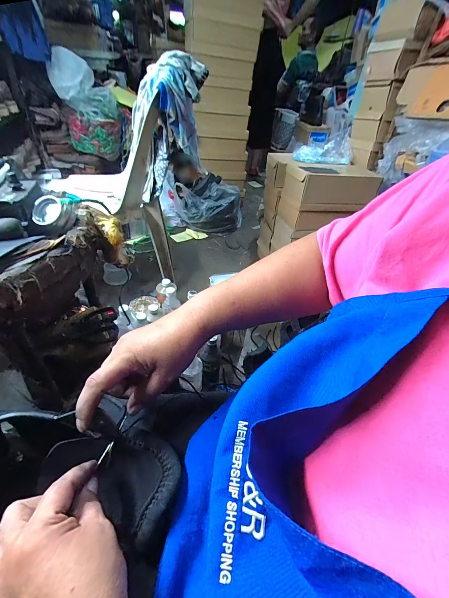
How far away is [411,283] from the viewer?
0.183 meters

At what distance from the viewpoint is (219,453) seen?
0.622ft

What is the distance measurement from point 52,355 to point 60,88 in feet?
4.735

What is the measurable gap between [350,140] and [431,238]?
127.7 centimetres

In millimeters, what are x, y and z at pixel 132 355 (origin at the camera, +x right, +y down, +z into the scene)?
(-90, 55, 265)

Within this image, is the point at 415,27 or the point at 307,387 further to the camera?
the point at 415,27

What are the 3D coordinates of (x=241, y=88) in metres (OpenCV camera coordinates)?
(0.091, -1.144, 1.482)

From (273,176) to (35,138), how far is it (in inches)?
47.76

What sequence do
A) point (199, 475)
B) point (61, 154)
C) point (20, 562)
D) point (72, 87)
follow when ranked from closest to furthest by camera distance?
point (20, 562) → point (199, 475) → point (72, 87) → point (61, 154)

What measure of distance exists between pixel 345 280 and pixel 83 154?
1688mm

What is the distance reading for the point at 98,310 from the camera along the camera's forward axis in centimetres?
58.0

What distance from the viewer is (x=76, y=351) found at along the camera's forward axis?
0.541 metres

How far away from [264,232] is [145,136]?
67.6cm

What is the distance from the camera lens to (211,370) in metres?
0.849

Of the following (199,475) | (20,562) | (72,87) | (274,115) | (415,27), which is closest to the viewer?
(20,562)

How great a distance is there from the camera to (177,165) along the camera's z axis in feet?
5.146

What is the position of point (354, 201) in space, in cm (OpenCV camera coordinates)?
(49.4, -36.9, 103.5)

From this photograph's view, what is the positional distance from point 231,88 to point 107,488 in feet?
5.844

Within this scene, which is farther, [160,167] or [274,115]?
[274,115]

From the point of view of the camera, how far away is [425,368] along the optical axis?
14.5cm

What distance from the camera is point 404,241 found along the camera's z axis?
179 millimetres

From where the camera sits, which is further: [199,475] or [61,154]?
[61,154]

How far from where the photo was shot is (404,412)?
0.140 m
